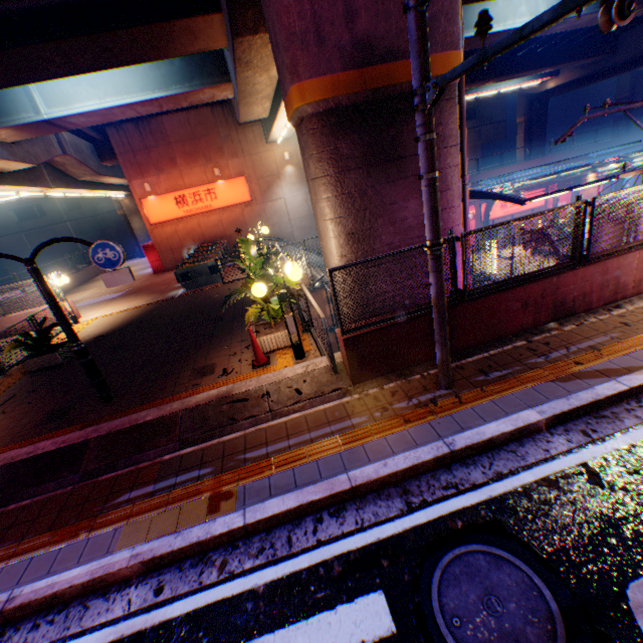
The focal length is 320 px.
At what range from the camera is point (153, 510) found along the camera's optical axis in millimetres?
4355

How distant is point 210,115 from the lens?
1961 centimetres

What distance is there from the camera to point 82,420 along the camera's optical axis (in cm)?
657

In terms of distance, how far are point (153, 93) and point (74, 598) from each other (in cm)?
1556

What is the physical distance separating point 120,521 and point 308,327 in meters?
5.69

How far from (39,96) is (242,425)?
1511 cm

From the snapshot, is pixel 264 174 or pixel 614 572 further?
pixel 264 174

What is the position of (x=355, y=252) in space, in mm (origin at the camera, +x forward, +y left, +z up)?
(6738, -705, 1442)

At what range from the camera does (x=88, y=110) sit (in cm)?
1241

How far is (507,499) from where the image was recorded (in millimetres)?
3691

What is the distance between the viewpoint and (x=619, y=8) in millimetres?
1787

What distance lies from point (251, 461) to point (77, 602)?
2.35 m

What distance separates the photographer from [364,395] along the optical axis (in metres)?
5.63

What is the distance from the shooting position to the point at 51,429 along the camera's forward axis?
21.4ft

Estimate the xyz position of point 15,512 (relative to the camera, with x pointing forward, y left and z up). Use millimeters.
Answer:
(4879, 4643, -2904)

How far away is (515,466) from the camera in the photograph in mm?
4027

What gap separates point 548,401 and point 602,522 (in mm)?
1656

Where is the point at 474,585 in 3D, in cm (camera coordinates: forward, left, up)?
(304, -145, -249)

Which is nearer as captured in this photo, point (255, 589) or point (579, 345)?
point (255, 589)

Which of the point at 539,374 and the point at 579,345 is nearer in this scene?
the point at 539,374

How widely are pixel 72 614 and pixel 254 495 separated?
2.21 metres

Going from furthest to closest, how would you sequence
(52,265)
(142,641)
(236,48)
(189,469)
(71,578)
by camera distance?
(52,265), (236,48), (189,469), (71,578), (142,641)

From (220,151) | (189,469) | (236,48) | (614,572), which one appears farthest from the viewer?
(220,151)
